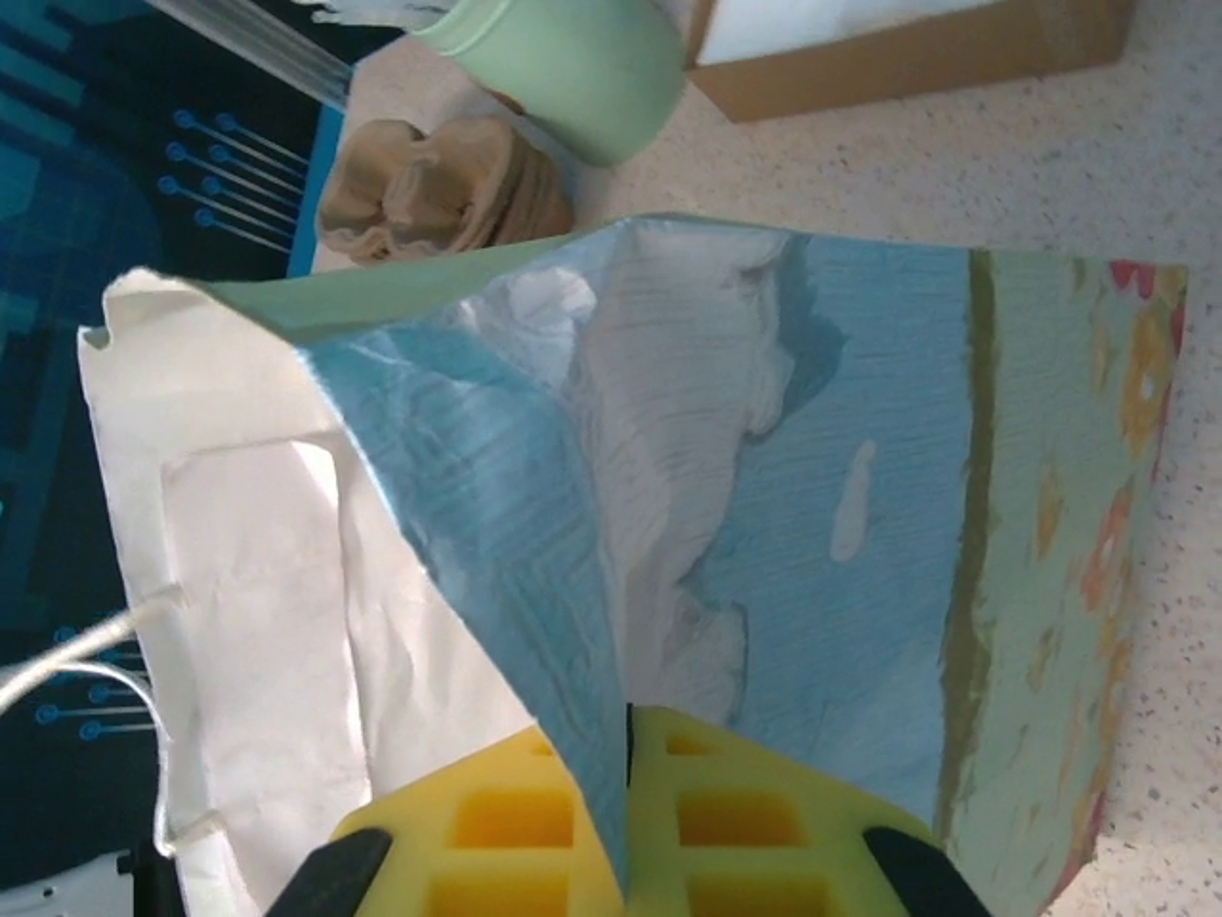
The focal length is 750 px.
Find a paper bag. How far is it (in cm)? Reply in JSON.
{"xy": [804, 491], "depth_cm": 12.8}
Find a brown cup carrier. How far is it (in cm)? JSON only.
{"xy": [405, 195], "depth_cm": 52.0}
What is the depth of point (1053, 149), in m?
0.337
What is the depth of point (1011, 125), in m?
0.351
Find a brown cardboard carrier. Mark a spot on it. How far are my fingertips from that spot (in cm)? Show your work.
Where the fingertips would meet: at (624, 744), depth ≈ 9.3 cm
Brown cardboard carrier: at (1007, 39), depth ≈ 32.8 cm
Forward = object depth - fingertip depth = 32.8 - 9.3 = 23.5 cm
Right of the fingertips ≈ 17.3 cm
Down from the fingertips ≈ -22.4 cm
Distance = √(forward² + right² + down²) = √(23.5² + 17.3² + (-22.4)²) = 36.8 cm
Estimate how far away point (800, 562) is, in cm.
13.0
